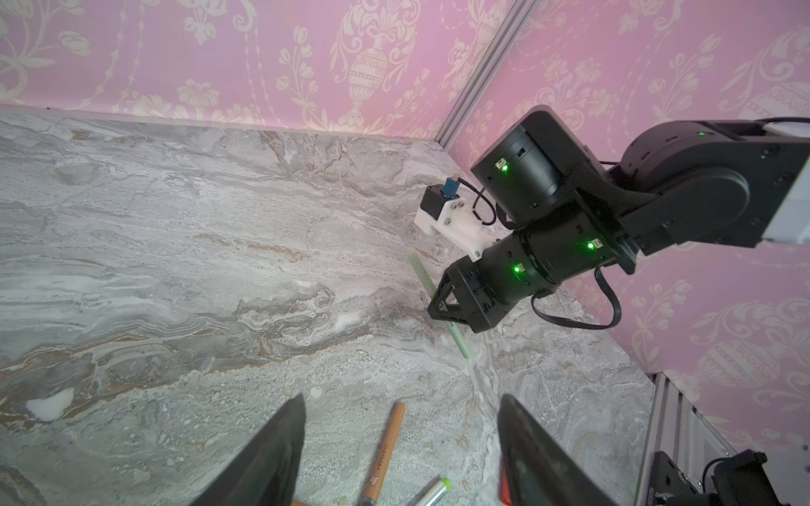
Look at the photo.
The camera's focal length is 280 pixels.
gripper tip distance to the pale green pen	35.7 centimetres
